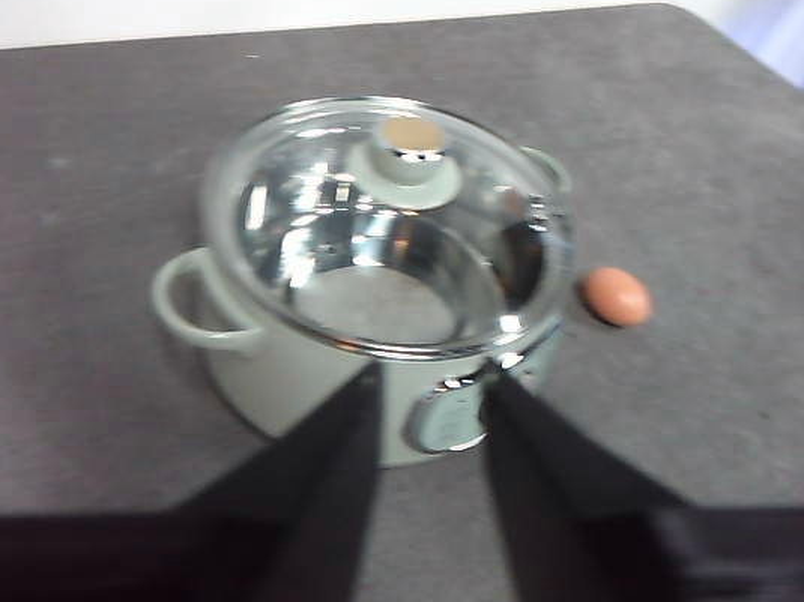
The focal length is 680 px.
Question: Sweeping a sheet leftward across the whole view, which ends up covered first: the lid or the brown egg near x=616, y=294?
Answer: The brown egg

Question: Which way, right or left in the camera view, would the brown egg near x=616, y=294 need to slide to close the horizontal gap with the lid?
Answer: Left

